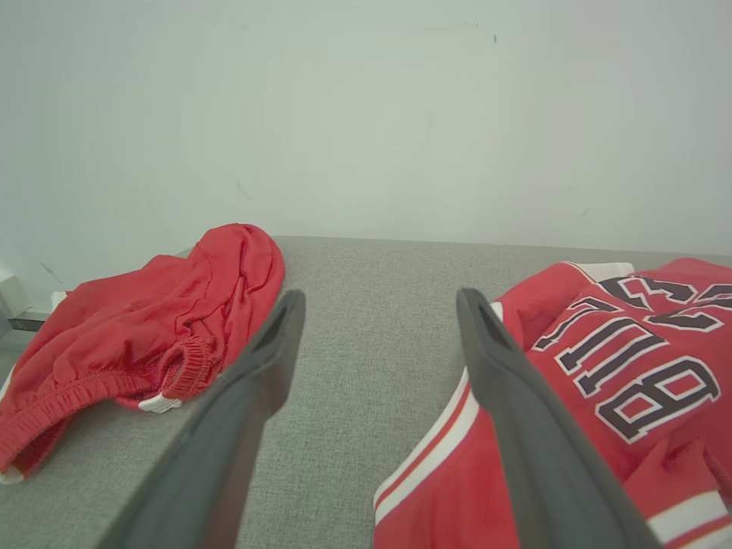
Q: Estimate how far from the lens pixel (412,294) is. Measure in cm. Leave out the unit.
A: 35.1
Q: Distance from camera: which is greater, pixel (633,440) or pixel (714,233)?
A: pixel (714,233)
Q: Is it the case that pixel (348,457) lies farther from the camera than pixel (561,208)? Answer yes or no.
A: no
